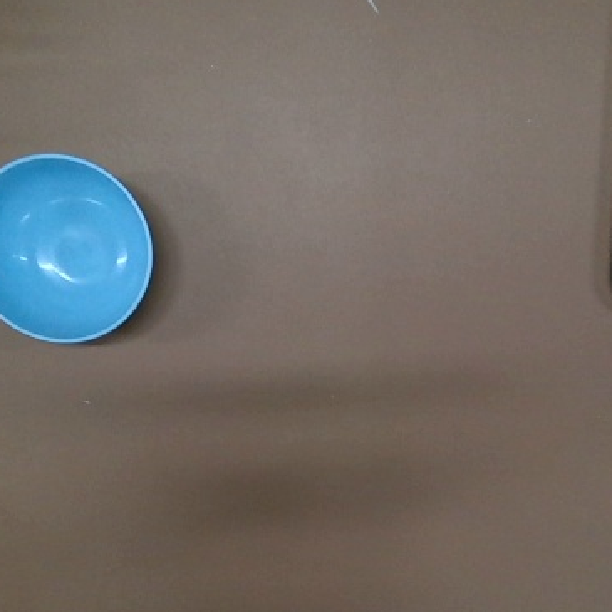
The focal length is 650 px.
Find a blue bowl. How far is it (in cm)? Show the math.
Pixel: (56, 238)
Endpoints: (57, 155), (57, 341)
Span in the image = 341 - 155 = 186 px
Actual span ≈ 13.5 cm
Distance from the camera = focal length × actual span / span in the image = 650 × 13.5 / 186 = 47.2 cm
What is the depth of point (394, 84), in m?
0.500
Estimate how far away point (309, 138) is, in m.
0.506
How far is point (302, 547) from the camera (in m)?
0.579
